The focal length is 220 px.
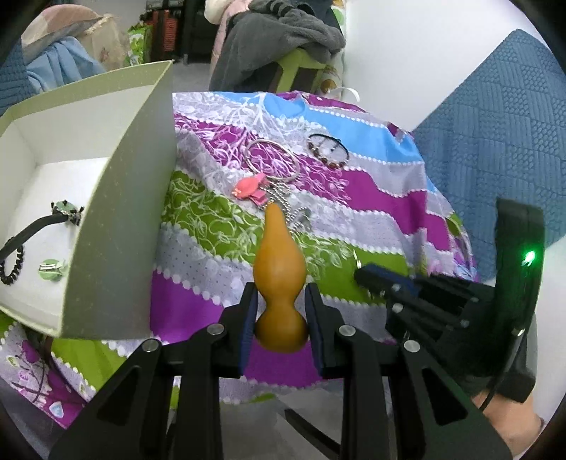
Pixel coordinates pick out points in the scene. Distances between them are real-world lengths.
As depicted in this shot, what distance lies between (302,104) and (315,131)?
6.3cm

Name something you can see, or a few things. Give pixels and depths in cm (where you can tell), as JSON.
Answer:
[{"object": "orange gourd", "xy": [279, 262], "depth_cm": 10.7}, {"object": "black hair tie", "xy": [12, 269]}]

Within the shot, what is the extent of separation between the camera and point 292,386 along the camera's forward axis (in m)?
0.140

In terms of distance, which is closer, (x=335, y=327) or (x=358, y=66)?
(x=335, y=327)

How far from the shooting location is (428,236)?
0.270m

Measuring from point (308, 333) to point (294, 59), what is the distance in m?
0.672

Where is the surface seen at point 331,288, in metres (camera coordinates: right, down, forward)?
(0.047, 0.050, 0.192)

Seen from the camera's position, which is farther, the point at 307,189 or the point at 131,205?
the point at 307,189

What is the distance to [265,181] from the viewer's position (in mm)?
208

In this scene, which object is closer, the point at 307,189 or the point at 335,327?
the point at 335,327

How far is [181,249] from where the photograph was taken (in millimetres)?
154

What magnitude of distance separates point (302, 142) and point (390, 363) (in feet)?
0.884

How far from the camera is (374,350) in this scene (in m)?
0.064

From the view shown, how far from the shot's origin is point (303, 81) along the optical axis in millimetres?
608

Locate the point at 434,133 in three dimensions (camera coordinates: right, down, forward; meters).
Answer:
(0.311, -0.201, 0.326)

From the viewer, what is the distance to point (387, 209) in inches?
10.33

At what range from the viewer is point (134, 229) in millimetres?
102

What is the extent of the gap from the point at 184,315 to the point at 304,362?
10.0cm
